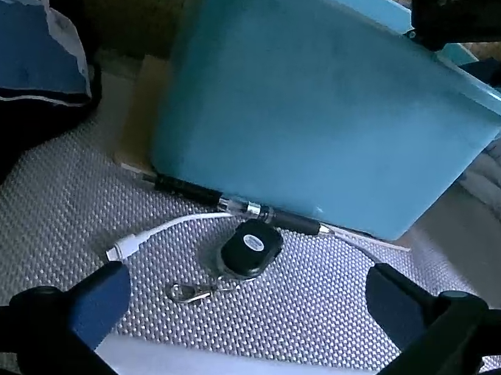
the black key fob at <254, 244> width ... 0.028 m
